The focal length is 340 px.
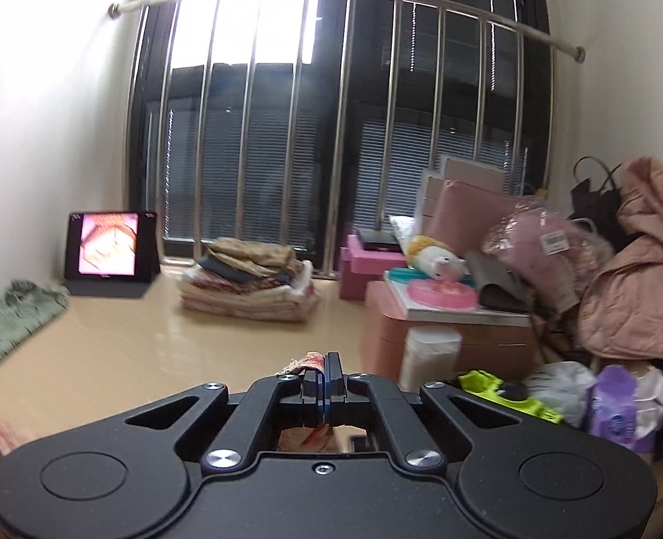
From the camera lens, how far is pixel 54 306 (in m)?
0.569

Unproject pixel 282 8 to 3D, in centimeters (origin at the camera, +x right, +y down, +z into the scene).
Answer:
(-13.8, -77.3, 78.5)

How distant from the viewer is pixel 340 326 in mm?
699

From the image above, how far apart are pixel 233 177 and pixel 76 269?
0.532 metres

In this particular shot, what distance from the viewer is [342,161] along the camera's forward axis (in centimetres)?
94.4

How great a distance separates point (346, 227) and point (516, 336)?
25.68 inches

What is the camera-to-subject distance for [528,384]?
38.9cm

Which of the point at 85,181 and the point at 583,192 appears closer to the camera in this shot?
the point at 583,192

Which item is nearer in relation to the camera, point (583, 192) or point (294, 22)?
point (583, 192)

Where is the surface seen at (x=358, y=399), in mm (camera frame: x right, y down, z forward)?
(8, 38, 96)

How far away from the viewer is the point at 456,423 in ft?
0.217

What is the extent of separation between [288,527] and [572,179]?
3.637 feet

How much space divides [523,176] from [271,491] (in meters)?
1.122

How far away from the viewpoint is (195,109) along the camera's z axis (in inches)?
35.11

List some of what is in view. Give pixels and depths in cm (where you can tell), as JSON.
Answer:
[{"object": "green garment", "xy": [2, 322]}, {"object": "tablet", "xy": [106, 248], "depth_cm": 78.9}, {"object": "padded pink jacket", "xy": [638, 270]}]

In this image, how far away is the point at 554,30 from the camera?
31.13 inches

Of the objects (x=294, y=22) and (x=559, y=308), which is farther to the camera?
(x=294, y=22)

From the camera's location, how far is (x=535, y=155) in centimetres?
89.7
